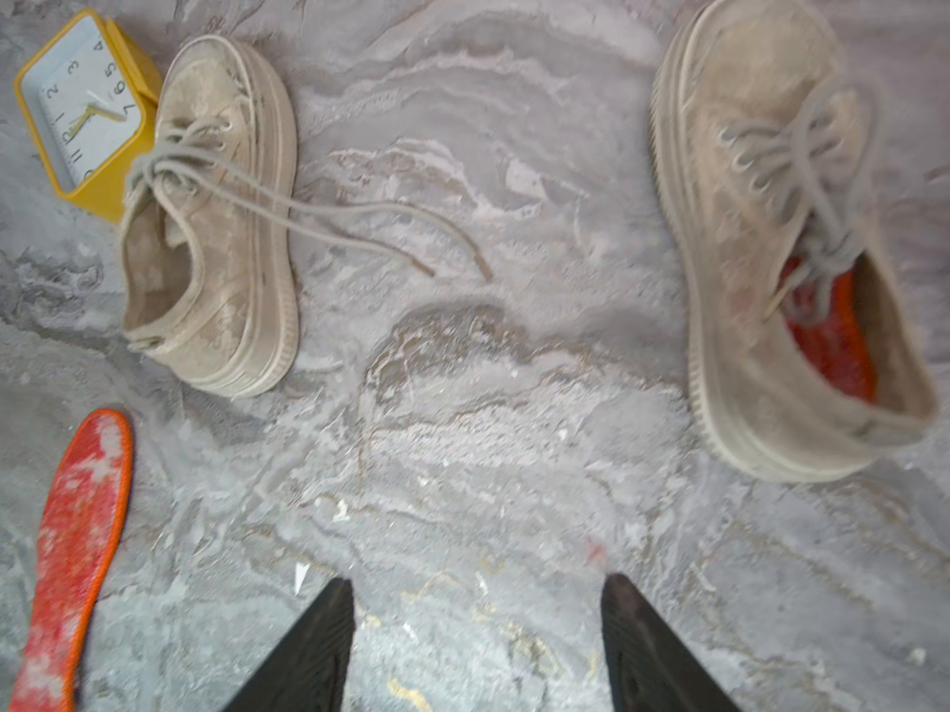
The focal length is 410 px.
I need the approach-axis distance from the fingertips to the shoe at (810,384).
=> 8.6 centimeters
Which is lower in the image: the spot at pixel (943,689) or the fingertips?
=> the spot at pixel (943,689)
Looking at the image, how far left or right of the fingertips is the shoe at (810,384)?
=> right: 13.3 centimeters
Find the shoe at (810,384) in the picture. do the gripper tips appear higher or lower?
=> lower
